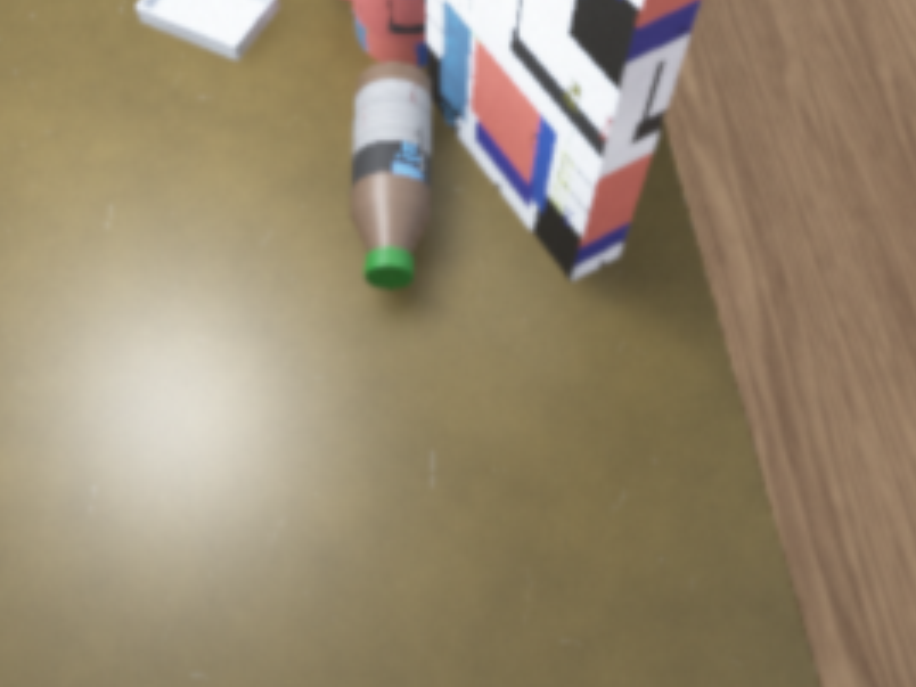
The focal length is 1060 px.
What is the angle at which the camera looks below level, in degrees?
64
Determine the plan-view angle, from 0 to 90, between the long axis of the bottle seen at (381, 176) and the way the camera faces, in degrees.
5
